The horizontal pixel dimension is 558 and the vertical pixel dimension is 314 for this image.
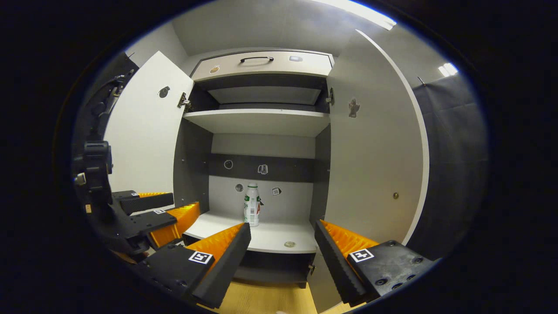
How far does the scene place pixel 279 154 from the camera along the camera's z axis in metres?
0.57

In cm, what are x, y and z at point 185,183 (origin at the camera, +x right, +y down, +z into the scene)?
(-33.3, 9.3, 40.1)

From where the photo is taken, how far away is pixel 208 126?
0.48 meters

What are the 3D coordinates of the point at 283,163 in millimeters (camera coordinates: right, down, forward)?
(13, 13, 570)

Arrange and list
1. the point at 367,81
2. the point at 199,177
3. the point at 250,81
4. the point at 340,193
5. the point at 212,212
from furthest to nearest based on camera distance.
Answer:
the point at 212,212 > the point at 199,177 > the point at 250,81 > the point at 340,193 > the point at 367,81

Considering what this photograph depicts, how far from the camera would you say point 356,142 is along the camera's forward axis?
21.3 cm

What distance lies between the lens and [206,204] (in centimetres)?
54.2

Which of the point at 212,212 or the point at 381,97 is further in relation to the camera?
the point at 212,212

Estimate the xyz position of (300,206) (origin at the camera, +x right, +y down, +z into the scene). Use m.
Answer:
(0.086, 0.220, 0.560)

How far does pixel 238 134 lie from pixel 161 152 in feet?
1.15

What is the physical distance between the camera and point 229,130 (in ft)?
1.77

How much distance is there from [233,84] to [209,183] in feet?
1.58

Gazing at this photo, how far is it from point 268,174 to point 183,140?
0.36 metres

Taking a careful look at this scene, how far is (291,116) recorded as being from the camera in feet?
1.23

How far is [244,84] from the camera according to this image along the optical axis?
423 mm

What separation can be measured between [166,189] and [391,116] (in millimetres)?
522

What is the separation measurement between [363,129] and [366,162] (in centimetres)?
5.9

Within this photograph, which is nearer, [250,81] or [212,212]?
[250,81]

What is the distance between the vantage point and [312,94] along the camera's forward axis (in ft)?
1.56

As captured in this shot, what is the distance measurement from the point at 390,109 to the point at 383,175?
0.09 meters

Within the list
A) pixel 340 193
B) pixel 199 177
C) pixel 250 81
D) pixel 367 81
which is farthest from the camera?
pixel 199 177

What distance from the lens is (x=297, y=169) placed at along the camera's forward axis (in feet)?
1.86

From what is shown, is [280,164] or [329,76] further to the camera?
[280,164]
